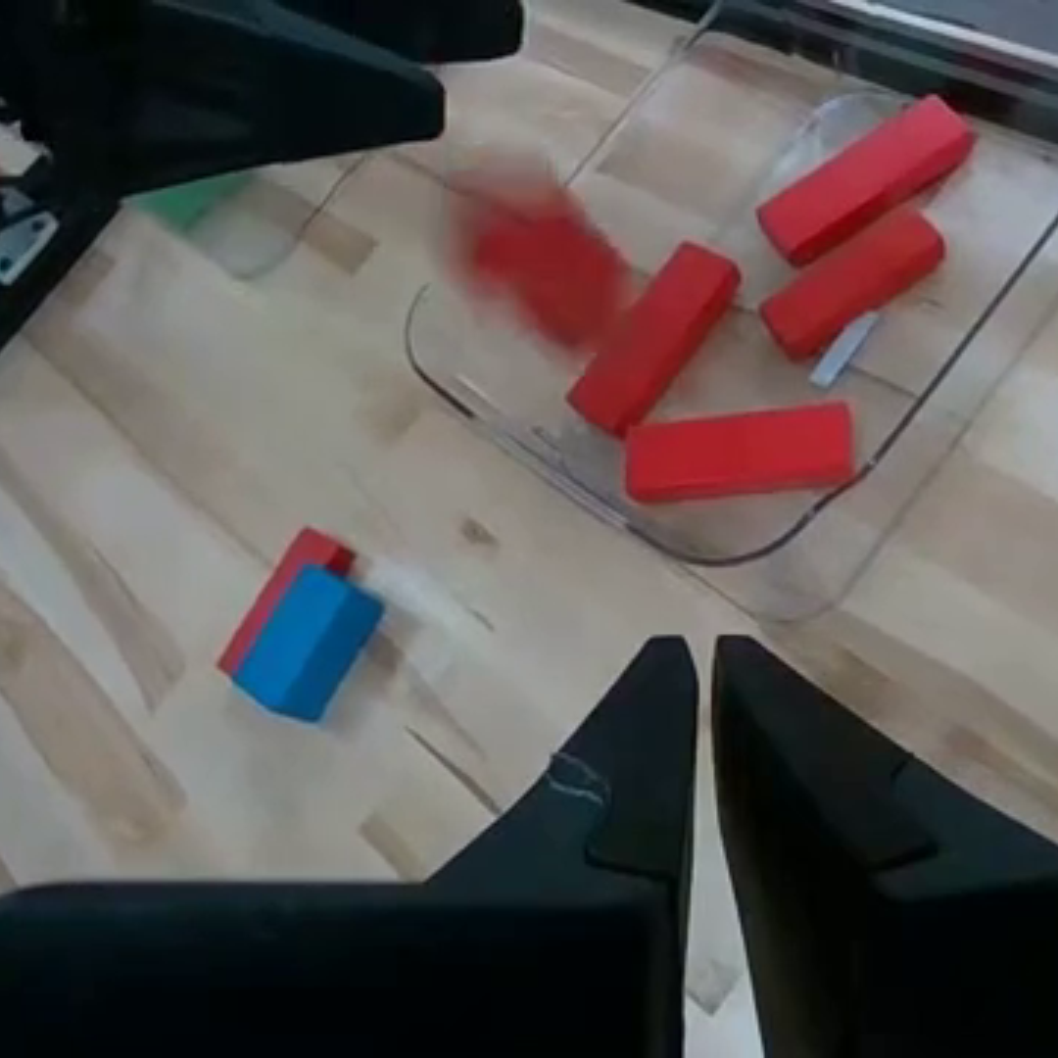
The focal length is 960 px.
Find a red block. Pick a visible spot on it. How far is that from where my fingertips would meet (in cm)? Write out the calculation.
Where the fingertips would meet: at (719, 684), depth ≈ 10.9 cm
Red block: at (915, 148), depth ≈ 39.8 cm
Forward = object depth - fingertip depth = 39.8 - 10.9 = 28.9 cm
Right of the fingertips ≈ 11.0 cm
Down from the fingertips ≈ -17.5 cm
Straight-line distance = √(forward² + right² + down²) = √(28.9² + 11.0² + (-17.5)²) = 35.5 cm
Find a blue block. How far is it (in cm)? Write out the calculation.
Location: (321, 621)
Edges: (269, 709), (347, 582)
Apparent size = √((347 - 269)² + (709 - 582)²) = 149 px
Real size ≈ 6.1 cm
Distance = focal length · real size / apparent size = 960 · 6.1 / 149 = 39.3 cm
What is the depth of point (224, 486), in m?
0.486
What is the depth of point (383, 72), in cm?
18.8
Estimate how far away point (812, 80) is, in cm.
45.3
